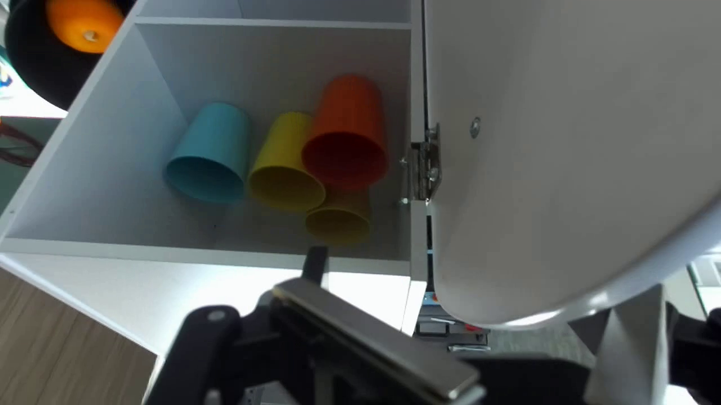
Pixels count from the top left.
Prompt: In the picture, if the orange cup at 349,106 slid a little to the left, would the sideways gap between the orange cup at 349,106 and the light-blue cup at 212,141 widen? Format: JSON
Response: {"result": "no"}

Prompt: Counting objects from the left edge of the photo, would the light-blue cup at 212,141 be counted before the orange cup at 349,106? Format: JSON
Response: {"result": "yes"}

